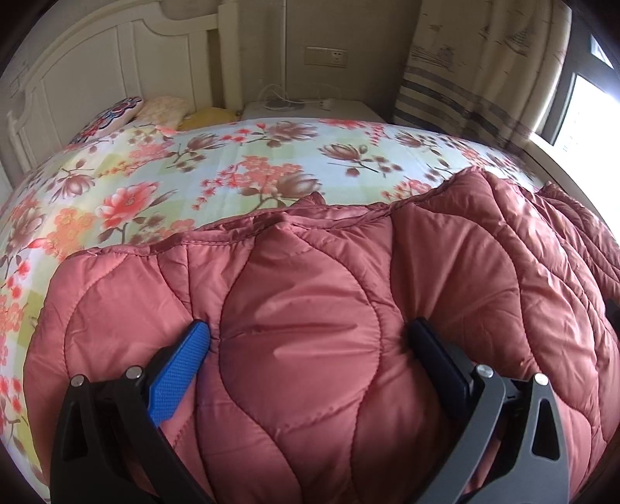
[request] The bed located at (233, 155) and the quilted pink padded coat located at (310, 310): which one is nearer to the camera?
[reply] the quilted pink padded coat
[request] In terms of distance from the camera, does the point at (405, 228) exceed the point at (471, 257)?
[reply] yes
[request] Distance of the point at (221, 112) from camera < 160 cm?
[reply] yes
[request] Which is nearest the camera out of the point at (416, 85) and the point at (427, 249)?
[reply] the point at (427, 249)
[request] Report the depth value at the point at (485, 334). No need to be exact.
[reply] 8 cm
